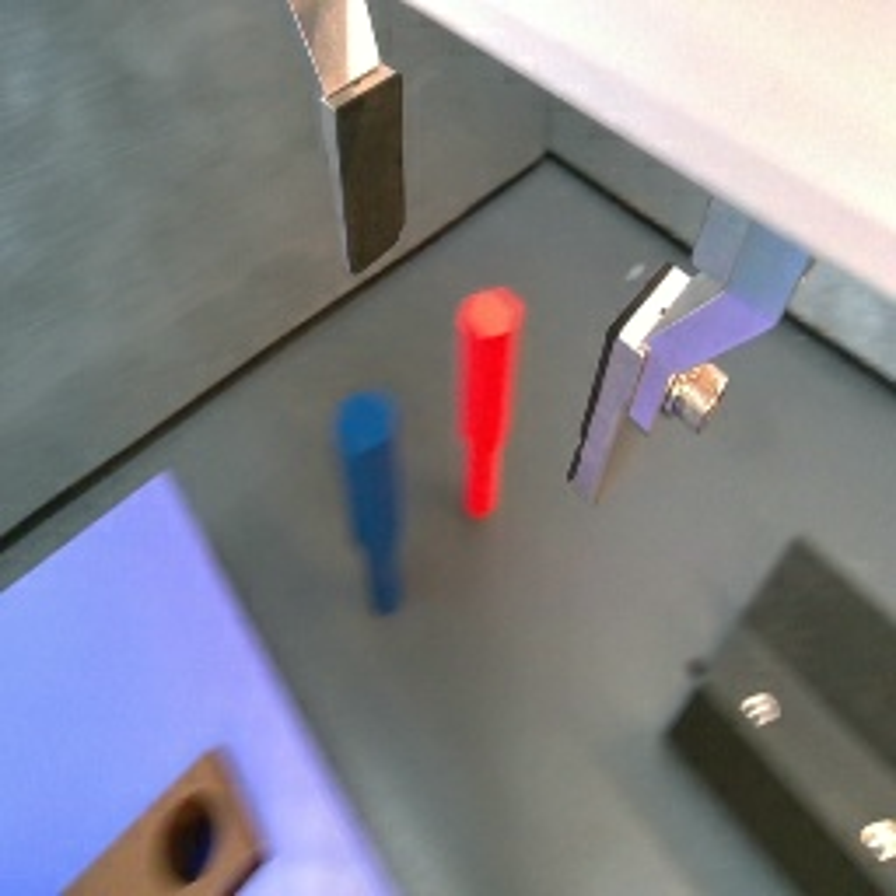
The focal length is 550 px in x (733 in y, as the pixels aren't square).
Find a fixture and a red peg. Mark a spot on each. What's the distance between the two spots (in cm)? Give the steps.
Fixture: at (803, 719), depth ≈ 23.5 cm
Red peg: at (488, 397), depth ≈ 23.4 cm
Offset across the image ≈ 17.2 cm
Depth offset = 23.5 - 23.4 = 0.1 cm
Total distance = sqrt(offset across the image^2 + depth offset^2) = sqrt(17.2^2 + 0.1^2) = 17.2 cm
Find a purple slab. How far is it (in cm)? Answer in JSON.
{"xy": [141, 687], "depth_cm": 19.7}
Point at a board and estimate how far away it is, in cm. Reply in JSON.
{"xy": [197, 838], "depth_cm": 18.4}
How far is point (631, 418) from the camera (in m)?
0.116
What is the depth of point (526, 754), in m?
0.236
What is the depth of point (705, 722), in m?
0.210
